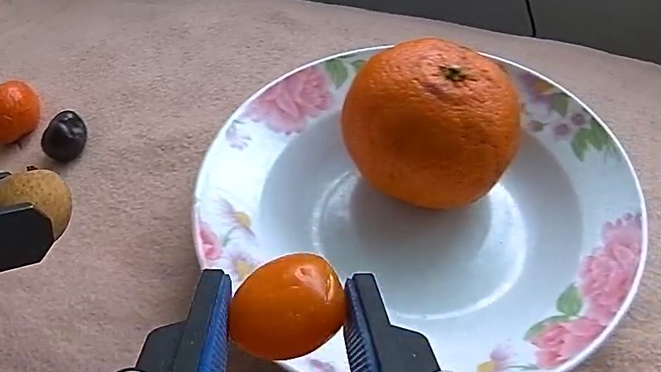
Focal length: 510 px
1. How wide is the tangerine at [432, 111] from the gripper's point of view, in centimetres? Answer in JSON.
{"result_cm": 6.9}
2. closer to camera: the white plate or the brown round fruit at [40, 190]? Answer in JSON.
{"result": "brown round fruit"}
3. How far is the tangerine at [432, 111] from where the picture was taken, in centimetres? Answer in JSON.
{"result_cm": 17.3}
